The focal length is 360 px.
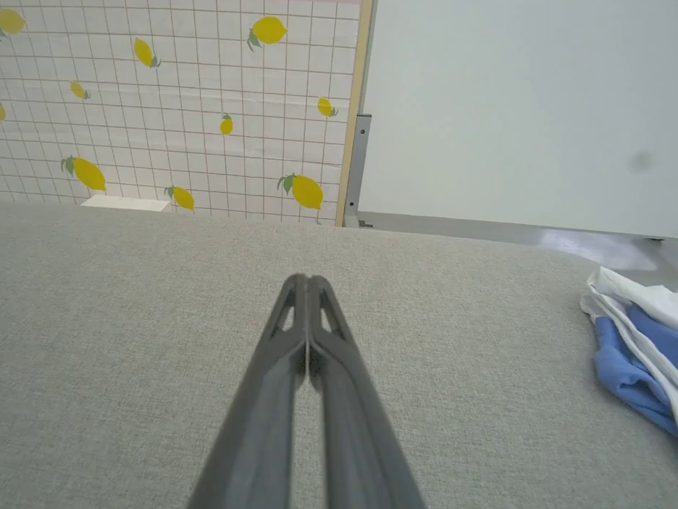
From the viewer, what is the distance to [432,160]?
106.8 cm

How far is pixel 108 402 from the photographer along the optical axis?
19.5 cm

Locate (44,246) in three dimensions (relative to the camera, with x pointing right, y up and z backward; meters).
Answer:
(-0.289, 0.008, -0.316)

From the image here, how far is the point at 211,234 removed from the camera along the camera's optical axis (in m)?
0.373

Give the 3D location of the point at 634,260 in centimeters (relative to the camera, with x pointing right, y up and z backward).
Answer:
(96.4, -2.0, -126.6)

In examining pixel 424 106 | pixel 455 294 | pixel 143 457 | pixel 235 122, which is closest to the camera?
pixel 143 457

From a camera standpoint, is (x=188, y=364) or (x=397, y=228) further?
(x=397, y=228)

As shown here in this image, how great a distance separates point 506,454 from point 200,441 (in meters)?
0.171

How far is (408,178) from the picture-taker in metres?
1.095

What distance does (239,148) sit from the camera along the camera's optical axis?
33.94 inches

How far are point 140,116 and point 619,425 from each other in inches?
38.57

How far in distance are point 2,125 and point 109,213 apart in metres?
0.784

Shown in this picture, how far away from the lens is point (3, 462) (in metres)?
0.159

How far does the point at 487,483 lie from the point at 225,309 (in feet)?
0.651

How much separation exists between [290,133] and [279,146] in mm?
42

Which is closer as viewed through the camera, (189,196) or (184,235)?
(184,235)

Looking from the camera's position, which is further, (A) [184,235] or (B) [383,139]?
(B) [383,139]

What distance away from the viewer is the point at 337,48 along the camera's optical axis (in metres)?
0.758

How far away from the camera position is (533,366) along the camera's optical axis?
275 millimetres

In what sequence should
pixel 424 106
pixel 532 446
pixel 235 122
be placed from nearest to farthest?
pixel 532 446 < pixel 235 122 < pixel 424 106

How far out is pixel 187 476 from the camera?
0.563ft

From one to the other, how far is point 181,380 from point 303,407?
0.258 ft

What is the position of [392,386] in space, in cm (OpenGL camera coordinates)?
(3.4, -8.5, -23.6)
